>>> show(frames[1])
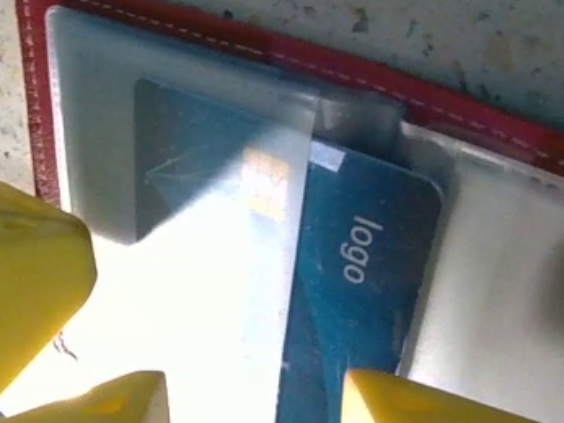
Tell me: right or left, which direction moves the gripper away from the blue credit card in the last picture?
left
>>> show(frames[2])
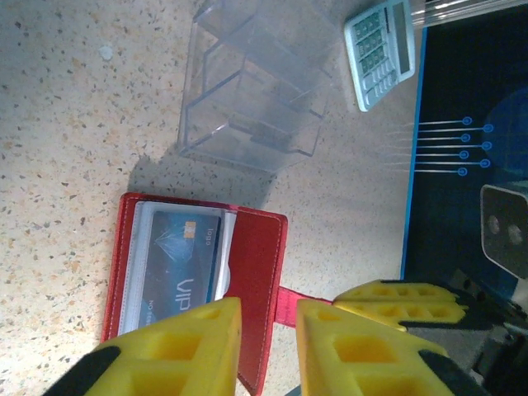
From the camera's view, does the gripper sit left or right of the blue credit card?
right
